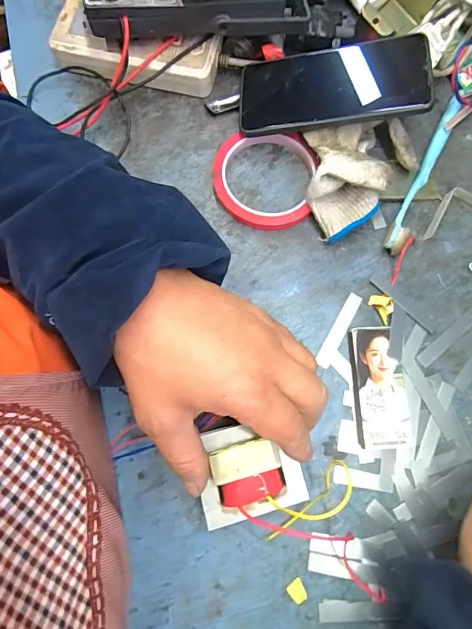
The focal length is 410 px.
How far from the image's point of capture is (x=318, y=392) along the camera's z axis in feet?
0.848

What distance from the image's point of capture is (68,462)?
22.2 cm

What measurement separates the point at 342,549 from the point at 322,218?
0.247 meters

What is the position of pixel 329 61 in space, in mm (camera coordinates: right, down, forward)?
(85, -229, 347)

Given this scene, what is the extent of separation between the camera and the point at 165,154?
1.223 feet

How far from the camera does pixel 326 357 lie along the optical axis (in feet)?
1.098

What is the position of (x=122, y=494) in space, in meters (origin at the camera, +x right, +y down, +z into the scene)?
(-0.080, 0.127, 0.319)

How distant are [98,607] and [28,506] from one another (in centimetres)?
6.6

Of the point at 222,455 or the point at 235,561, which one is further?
the point at 235,561

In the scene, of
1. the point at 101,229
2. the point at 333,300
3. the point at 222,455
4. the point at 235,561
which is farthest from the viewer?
the point at 333,300

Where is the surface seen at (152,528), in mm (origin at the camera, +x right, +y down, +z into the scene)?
(-58, 149, 315)

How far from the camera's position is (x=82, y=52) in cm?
36.2

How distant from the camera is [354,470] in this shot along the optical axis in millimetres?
320

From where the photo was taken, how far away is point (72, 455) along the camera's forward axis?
0.743ft

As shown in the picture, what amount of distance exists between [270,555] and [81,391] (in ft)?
0.582

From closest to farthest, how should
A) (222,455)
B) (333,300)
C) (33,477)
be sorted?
(33,477)
(222,455)
(333,300)

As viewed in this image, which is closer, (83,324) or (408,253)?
(83,324)

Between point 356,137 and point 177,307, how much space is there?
0.752ft

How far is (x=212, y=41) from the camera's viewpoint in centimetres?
35.7

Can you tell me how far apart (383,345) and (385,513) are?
12.1 cm

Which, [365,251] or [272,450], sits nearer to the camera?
[272,450]

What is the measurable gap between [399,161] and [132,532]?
36.3 centimetres

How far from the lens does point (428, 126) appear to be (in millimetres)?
377
